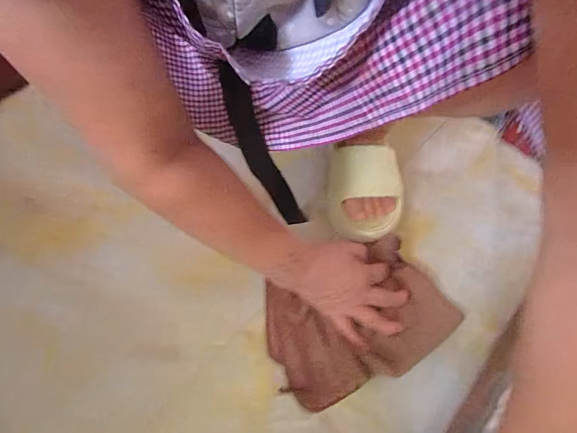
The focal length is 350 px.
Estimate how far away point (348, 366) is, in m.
0.419
